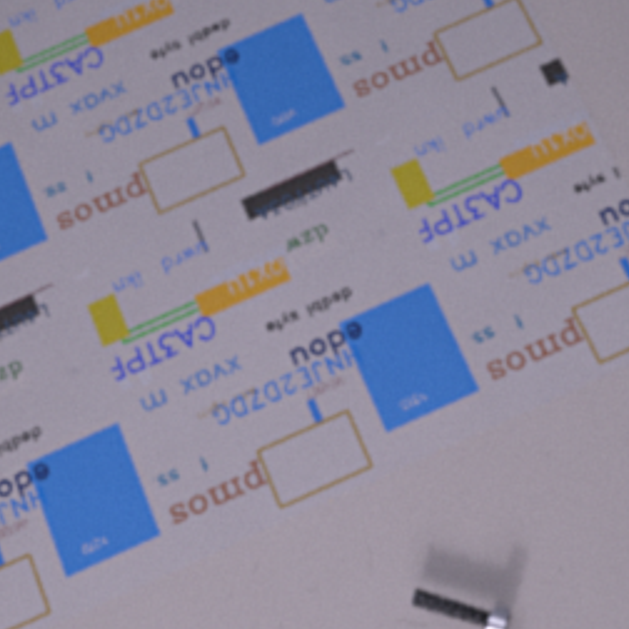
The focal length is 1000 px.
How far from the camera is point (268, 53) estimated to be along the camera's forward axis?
0.964 feet

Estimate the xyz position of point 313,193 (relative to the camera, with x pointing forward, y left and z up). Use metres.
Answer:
(0.277, 0.000, 0.032)

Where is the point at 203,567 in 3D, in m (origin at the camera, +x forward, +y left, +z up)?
(0.249, 0.028, -0.063)

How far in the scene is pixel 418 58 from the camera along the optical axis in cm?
28.4

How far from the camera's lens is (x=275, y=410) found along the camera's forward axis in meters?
0.259

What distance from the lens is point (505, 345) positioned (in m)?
0.252

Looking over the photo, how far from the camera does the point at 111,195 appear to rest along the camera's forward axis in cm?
28.9

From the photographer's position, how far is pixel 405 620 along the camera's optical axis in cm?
23.4

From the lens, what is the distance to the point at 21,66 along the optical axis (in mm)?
308

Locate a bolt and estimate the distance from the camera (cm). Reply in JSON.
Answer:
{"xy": [465, 612], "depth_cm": 22.5}

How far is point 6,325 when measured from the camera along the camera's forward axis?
282 mm
